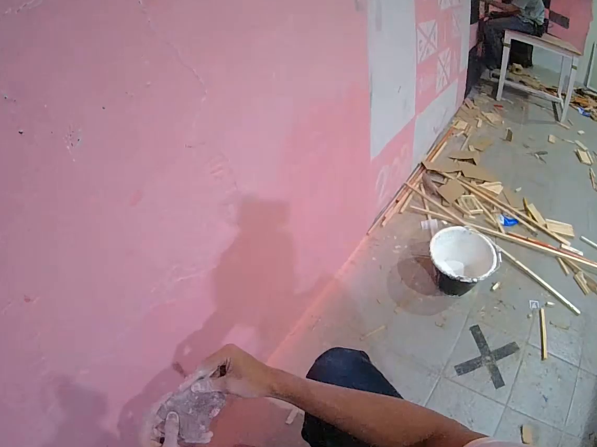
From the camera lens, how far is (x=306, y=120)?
2.932 ft

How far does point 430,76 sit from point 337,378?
1.778 m

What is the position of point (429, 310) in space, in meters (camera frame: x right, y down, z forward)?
(0.561, 0.363, 1.252)

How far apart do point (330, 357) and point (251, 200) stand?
46.1cm

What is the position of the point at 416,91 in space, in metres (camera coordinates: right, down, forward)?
(0.624, -0.725, 1.547)

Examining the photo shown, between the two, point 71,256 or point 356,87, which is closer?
point 71,256

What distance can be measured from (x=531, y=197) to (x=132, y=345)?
220.9 cm

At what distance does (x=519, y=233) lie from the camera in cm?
147.0

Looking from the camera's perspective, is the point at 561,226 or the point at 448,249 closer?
the point at 448,249

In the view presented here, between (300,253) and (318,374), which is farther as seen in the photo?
(300,253)

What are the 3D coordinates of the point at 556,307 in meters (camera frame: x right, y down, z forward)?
(1.205, 0.360, 1.105)

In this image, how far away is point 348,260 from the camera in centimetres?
149.6

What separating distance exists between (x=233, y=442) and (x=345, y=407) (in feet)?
2.751

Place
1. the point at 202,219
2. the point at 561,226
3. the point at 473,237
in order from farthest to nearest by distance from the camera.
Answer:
1. the point at 561,226
2. the point at 473,237
3. the point at 202,219

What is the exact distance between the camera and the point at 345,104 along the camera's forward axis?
1022 millimetres

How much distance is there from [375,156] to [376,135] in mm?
105

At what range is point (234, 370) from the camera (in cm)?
43.6

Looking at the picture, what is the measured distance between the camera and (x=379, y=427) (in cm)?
36.5

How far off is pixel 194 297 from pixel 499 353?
3.847 ft

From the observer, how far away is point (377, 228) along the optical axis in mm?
1627

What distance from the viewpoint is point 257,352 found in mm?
1100

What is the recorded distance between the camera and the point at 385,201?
1.679m

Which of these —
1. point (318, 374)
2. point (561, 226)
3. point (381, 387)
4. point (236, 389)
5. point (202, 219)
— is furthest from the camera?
point (561, 226)
